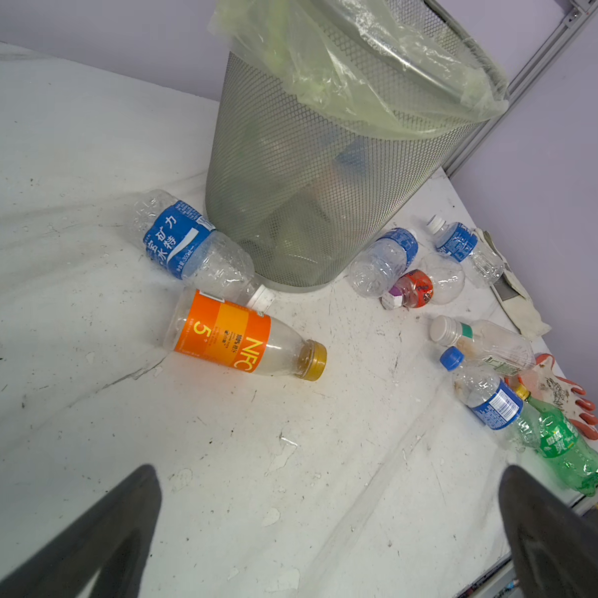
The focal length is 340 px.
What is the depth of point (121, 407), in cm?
29.1
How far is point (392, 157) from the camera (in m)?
0.273
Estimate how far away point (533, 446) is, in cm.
45.2
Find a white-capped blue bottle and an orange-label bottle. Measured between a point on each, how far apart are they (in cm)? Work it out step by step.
White-capped blue bottle: at (456, 239), depth ≈ 62.6 cm
Orange-label bottle: at (226, 331), depth ≈ 30.7 cm
Gap in the image plane ≈ 35.0 cm
Depth gap = 62.6 − 30.7 = 31.9 cm
Distance = √(gap in the image plane² + depth gap²) = √(35.0² + 31.9²) = 47.4 cm
